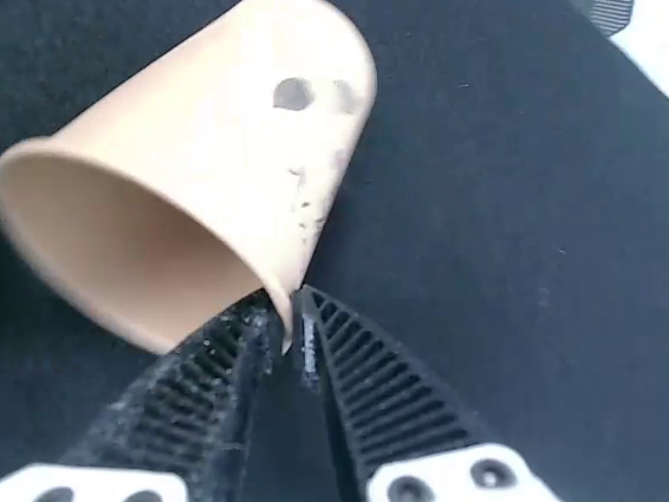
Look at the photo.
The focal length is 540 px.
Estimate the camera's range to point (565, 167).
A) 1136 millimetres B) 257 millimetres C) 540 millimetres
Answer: B) 257 millimetres
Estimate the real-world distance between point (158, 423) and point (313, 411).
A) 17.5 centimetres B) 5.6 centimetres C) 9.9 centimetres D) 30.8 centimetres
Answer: C) 9.9 centimetres
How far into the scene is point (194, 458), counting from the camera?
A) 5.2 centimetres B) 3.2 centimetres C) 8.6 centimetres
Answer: C) 8.6 centimetres
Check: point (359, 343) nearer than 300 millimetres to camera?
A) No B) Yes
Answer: B) Yes
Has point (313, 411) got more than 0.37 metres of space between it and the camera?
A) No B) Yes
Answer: A) No
